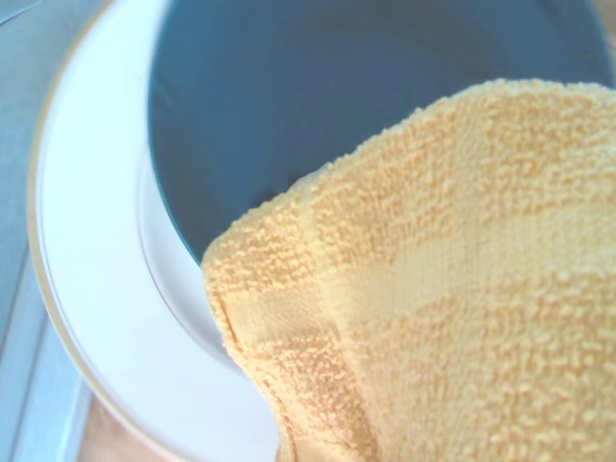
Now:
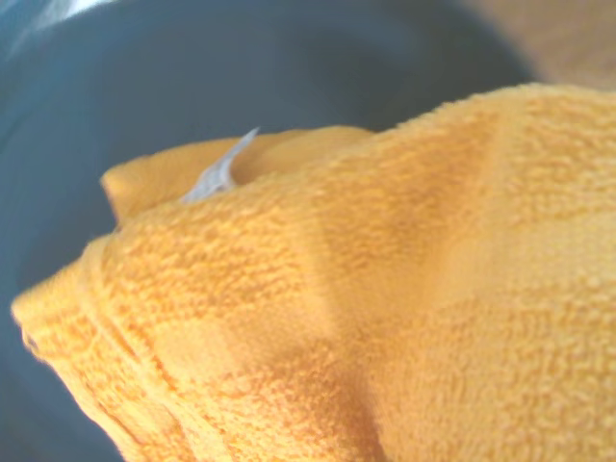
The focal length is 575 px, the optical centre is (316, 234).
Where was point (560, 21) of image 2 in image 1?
out of view
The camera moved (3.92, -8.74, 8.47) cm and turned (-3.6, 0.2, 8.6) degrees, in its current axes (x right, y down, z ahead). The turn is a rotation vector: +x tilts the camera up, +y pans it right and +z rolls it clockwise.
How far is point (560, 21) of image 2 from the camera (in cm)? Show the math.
In image 1: out of view, so can't triangulate
Estimated depth ~ 21.2 cm
